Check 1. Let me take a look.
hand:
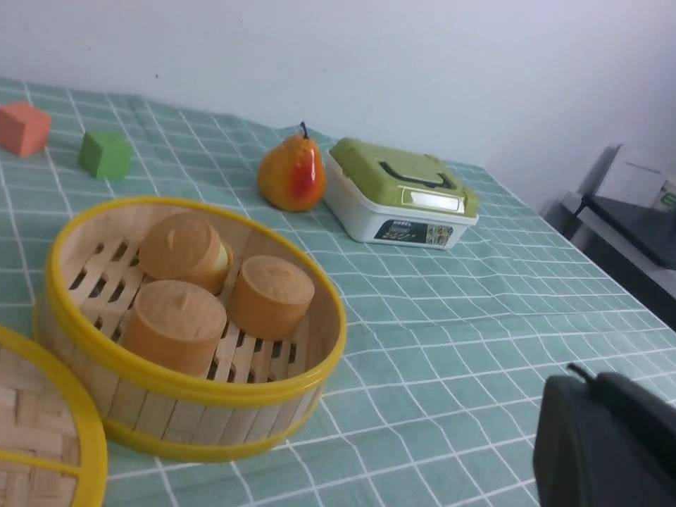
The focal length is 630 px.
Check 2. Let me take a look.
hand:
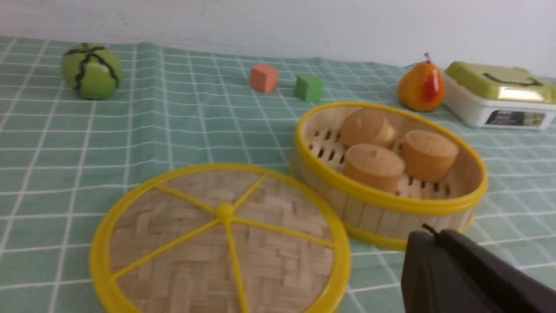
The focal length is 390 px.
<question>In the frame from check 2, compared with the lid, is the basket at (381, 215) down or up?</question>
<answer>down</answer>
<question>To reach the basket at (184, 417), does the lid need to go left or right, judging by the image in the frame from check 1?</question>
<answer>left</answer>
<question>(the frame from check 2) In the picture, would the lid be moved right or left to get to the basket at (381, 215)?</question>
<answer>left</answer>
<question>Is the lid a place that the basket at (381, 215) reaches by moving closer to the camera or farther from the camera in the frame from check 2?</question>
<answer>farther</answer>
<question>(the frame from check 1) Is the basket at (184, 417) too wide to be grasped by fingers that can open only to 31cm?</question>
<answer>no</answer>
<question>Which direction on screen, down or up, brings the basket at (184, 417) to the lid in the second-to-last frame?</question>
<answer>up</answer>
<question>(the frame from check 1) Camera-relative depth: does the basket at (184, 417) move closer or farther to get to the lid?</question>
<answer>farther</answer>
